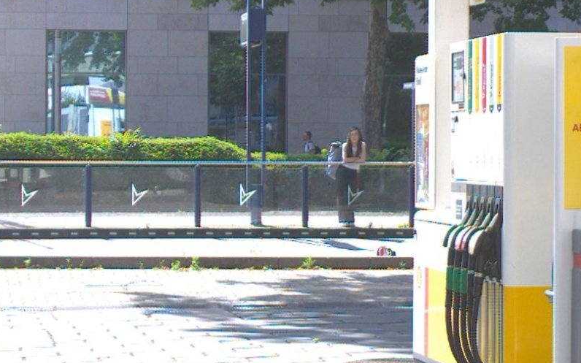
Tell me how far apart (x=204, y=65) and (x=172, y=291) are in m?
53.5

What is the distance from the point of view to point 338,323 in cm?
2056

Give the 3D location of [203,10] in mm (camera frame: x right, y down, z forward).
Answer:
(-2708, -5263, 77388)

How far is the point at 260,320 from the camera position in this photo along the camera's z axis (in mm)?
21285

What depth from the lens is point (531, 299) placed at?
11764 millimetres

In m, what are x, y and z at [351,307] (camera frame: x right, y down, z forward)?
(0.55, 1.14, 22.75)

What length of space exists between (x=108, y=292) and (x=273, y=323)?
3759mm

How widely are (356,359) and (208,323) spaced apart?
12.5 feet

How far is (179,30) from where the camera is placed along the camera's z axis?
77.3m

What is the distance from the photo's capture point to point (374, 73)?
77889 mm

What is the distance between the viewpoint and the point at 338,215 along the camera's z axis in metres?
43.8

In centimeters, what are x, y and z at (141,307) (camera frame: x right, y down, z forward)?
(-135, 114, 2269)

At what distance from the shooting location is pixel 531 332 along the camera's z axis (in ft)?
38.6

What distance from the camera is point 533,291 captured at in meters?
11.8

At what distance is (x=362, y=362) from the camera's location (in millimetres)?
16784

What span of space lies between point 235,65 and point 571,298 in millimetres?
66976

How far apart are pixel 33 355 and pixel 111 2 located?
60.7m
